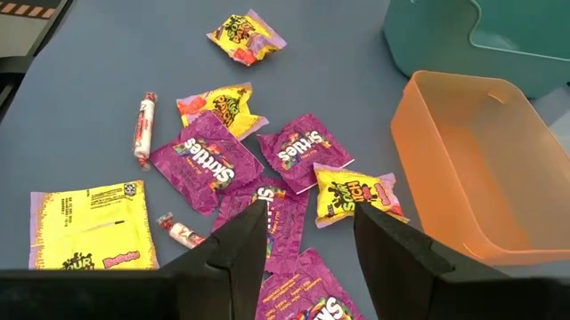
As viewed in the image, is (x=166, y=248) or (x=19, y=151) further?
(x=19, y=151)

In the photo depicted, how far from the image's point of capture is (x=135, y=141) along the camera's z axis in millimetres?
256

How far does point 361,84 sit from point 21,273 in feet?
1.221

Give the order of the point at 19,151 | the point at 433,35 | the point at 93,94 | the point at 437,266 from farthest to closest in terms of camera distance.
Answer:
the point at 433,35 > the point at 93,94 > the point at 19,151 > the point at 437,266

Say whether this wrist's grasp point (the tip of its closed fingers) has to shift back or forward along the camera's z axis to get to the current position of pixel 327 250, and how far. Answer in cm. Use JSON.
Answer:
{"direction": "forward", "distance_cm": 13.1}

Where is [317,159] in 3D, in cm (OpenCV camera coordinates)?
(3.0, -0.2, 28.2)

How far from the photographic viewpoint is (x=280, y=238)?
0.235 metres

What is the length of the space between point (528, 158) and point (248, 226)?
32.3 centimetres

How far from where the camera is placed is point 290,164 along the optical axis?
0.272m

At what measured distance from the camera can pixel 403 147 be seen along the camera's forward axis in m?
0.299

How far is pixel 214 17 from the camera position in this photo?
388 millimetres

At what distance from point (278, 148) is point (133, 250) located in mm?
148

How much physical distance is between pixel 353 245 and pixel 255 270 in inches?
7.17

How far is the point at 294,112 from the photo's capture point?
31.9 centimetres

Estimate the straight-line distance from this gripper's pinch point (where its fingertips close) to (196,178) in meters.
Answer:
0.164

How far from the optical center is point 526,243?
0.274 meters

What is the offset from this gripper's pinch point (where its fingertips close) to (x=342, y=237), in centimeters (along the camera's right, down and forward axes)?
(3.7, 4.7, 13.9)

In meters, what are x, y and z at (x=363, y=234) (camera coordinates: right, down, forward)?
(0.025, 0.024, 0.095)

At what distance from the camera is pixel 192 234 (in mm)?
220

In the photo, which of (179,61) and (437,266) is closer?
(437,266)

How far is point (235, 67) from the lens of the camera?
342 mm

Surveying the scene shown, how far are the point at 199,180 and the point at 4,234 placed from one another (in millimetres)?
138

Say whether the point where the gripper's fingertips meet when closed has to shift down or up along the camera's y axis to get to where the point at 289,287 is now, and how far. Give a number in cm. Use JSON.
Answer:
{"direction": "down", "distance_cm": 7.6}

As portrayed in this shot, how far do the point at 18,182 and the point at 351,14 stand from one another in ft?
1.510

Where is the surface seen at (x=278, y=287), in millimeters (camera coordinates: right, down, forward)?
(-6, 94, 214)

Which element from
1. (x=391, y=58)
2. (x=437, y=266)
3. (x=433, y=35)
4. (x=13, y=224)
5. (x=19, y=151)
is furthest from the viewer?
(x=391, y=58)

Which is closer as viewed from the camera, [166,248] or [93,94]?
[166,248]
